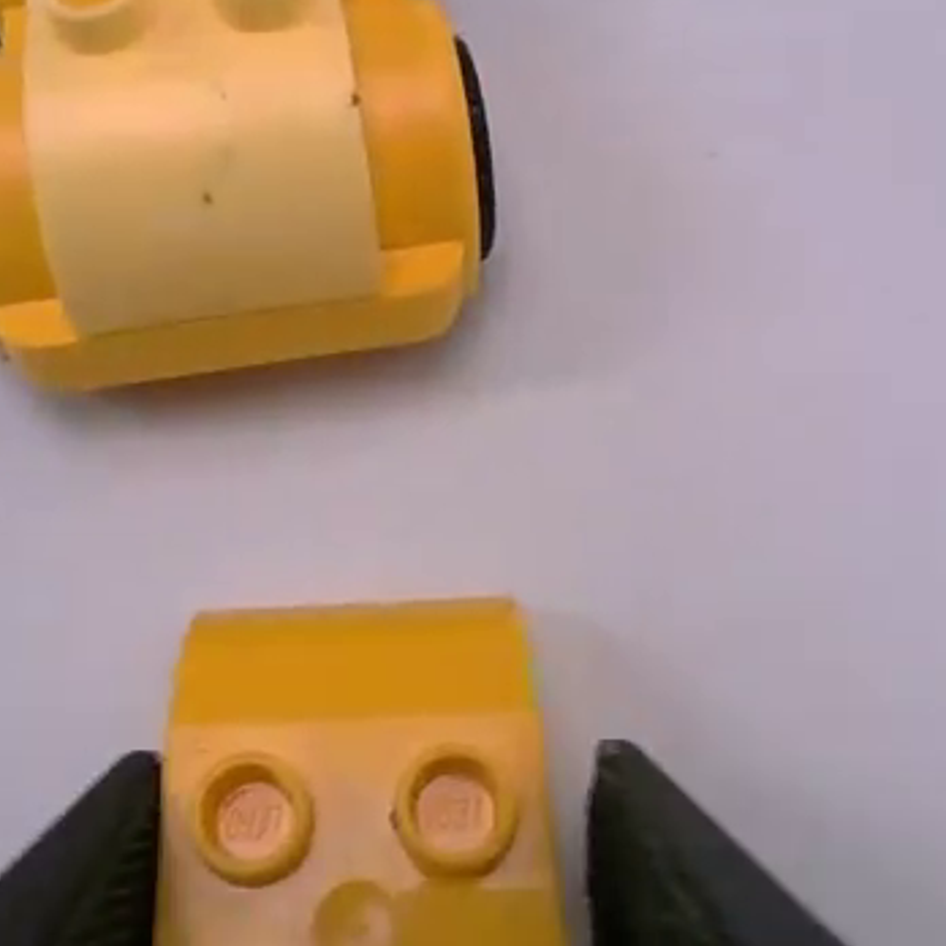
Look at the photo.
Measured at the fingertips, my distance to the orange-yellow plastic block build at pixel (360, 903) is 1.5 centimetres.
